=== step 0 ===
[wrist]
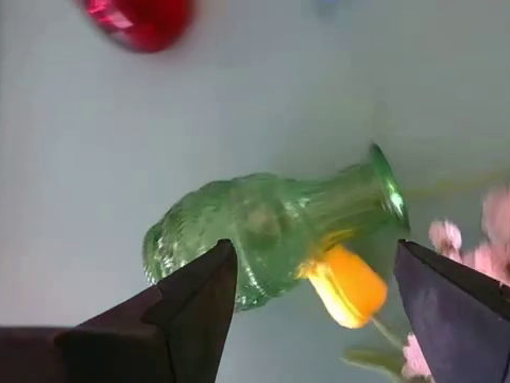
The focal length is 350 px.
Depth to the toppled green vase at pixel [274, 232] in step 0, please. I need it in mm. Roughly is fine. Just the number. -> 162
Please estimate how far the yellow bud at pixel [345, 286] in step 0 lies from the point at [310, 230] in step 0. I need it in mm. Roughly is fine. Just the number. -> 37
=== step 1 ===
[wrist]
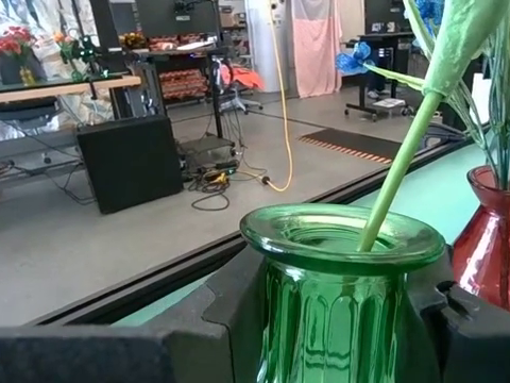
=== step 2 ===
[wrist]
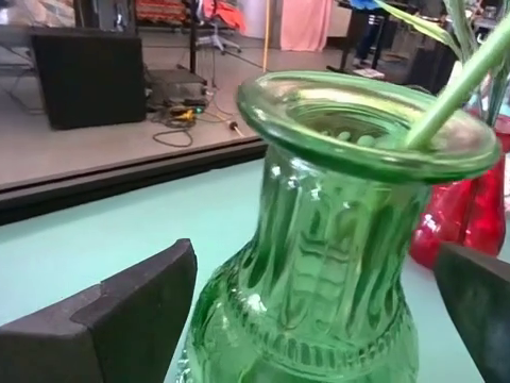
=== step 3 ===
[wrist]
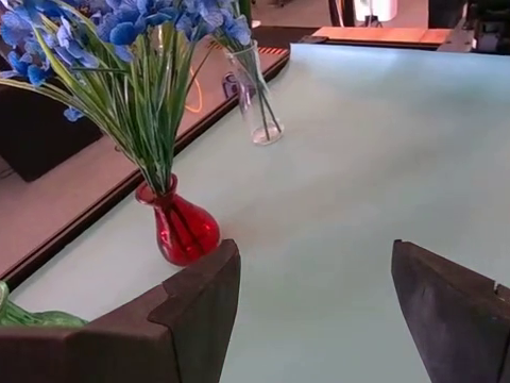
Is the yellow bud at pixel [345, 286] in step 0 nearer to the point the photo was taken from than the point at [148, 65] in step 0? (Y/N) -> Y.
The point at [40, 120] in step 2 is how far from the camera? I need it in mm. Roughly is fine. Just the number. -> 2473
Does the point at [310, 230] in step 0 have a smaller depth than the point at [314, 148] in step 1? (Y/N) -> Y.
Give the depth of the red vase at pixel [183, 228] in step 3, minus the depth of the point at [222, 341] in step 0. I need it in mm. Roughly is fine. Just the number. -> 276
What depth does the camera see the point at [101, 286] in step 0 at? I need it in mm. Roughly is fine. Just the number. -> 280
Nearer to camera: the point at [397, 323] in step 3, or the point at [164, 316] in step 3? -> point at [164, 316] in step 3
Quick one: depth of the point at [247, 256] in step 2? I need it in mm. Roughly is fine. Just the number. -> 92
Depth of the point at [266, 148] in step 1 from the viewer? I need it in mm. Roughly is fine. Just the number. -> 3550
